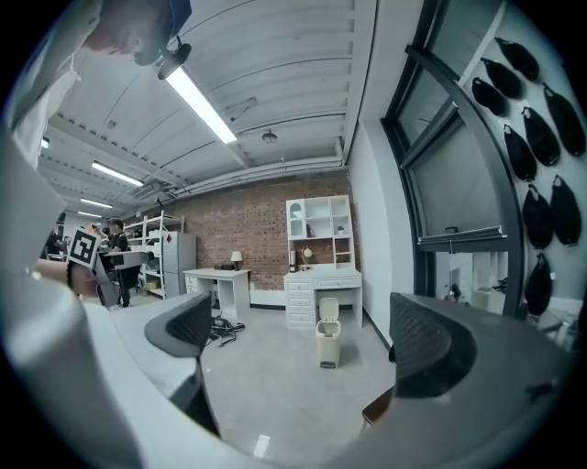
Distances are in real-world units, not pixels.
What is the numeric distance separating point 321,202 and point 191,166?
2905 mm

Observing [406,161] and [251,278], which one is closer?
[406,161]

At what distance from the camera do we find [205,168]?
8.736 ft

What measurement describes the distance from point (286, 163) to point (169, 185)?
3218mm

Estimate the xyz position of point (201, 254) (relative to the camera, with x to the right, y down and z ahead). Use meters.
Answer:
(-2.203, 0.587, 2.876)

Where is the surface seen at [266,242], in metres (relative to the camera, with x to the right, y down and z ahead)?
(-0.551, 0.249, 2.618)

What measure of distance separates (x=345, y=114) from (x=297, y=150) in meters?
1.084

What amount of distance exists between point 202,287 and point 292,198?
7.993 feet

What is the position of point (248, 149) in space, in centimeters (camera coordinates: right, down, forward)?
(-87.9, -148.6, 231.5)

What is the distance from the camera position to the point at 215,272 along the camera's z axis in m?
2.325

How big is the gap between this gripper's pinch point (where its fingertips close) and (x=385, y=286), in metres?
1.568

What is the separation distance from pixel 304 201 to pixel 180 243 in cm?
267.4

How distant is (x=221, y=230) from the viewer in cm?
283.4

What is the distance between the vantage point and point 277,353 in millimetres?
1202

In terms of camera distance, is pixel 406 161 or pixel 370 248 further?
pixel 370 248

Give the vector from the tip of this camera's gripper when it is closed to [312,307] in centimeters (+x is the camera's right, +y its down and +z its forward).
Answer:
(23.1, 97.6, 157.4)

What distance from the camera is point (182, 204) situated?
3.189 m

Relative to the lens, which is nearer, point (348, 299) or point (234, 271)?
point (348, 299)

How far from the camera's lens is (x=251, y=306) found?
2.461 m

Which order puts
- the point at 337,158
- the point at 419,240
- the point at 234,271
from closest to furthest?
the point at 419,240, the point at 337,158, the point at 234,271

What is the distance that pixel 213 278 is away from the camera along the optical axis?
2094 mm

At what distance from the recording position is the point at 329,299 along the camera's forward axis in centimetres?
124.8

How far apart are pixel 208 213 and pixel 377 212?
3.336 m

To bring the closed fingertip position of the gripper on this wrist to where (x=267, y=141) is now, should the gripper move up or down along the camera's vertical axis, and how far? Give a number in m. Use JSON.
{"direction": "up", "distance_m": 1.209}

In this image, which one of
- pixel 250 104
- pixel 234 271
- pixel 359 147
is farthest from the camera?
pixel 234 271

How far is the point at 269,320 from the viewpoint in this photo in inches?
77.77

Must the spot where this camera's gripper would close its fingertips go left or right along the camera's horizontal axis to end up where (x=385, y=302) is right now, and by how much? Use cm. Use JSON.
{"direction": "right", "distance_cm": 95.1}
